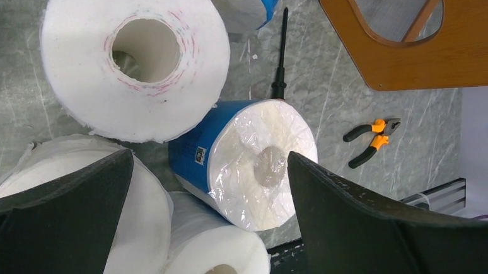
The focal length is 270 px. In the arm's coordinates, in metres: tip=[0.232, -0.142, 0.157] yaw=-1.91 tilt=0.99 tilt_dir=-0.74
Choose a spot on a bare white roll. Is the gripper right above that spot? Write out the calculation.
Bare white roll: at (141, 14)
Where the gripper would land: (140, 139)
Error right in the image ~ -0.031 m
Error up in the image ~ 0.081 m
Image right, in the arm's axes = (cos(yaw), sin(yaw)) = (cos(-1.91), sin(-1.91)) = (-0.333, -0.943)
Image up, in the arm's axes = (-sin(yaw), cos(yaw)) = (0.943, -0.333)
Move = error right * image right + error up * image up = -0.031 * (-0.333, -0.943) + 0.081 * (0.943, -0.333) = (0.087, 0.002) m
Target = tip + move = (0.232, -0.142) + (0.087, 0.002) = (0.319, -0.140) m
Distance to move = sqrt(0.087**2 + 0.002**2) = 0.087 m
Lined up (within 0.02 m)? 0.087 >= 0.02, so no
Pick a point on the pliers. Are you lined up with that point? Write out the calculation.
Pliers: at (384, 127)
Where the gripper would land: (140, 139)
Error right in the image ~ 0.405 m
Error up in the image ~ 0.013 m
Image right, in the arm's axes = (cos(yaw), sin(yaw)) = (cos(-1.91), sin(-1.91)) = (-0.333, -0.943)
Image up, in the arm's axes = (-sin(yaw), cos(yaw)) = (0.943, -0.333)
Move = error right * image right + error up * image up = 0.405 * (-0.333, -0.943) + 0.013 * (0.943, -0.333) = (-0.123, -0.386) m
Target = tip + move = (0.232, -0.142) + (-0.123, -0.386) = (0.109, -0.528) m
Distance to move = sqrt((-0.123)**2 + (-0.386)**2) = 0.405 m
Lined up (within 0.02 m)? 0.405 >= 0.02, so no
